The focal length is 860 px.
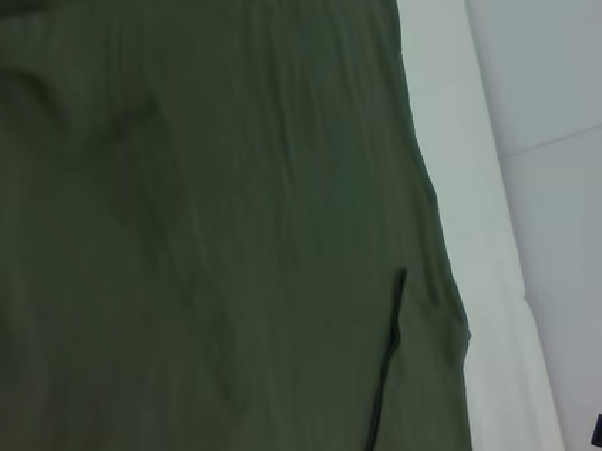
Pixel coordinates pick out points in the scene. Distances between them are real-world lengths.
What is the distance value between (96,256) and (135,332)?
0.033 m

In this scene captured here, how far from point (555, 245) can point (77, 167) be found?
0.847m

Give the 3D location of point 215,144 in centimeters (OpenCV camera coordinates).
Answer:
(-4.2, -4.0, 42.4)

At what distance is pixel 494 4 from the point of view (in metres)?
1.205

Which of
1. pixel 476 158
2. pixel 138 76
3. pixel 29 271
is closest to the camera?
pixel 29 271

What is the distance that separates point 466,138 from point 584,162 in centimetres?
19.1

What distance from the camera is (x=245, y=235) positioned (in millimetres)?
425

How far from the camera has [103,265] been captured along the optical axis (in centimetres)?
31.4

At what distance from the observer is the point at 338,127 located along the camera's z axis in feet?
1.947

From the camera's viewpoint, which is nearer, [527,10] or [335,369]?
[335,369]

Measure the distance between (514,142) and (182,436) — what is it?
0.878m

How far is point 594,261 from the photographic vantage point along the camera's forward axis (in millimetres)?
1032

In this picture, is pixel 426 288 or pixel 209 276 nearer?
pixel 209 276

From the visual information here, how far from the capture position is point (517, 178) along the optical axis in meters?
1.111

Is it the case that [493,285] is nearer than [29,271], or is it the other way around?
[29,271]

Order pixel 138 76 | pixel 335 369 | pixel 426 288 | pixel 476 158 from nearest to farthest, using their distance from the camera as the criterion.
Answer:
pixel 138 76
pixel 335 369
pixel 426 288
pixel 476 158

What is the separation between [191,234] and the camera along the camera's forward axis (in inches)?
14.30

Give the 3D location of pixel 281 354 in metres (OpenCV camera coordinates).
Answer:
(-0.010, 0.063, 0.424)

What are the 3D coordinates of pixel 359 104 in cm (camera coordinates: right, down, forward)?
(4.4, -9.1, 65.0)

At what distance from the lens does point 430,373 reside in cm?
60.3

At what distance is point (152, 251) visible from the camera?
34.1 centimetres

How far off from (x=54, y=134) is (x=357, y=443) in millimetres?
267

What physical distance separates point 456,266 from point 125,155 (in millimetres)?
500
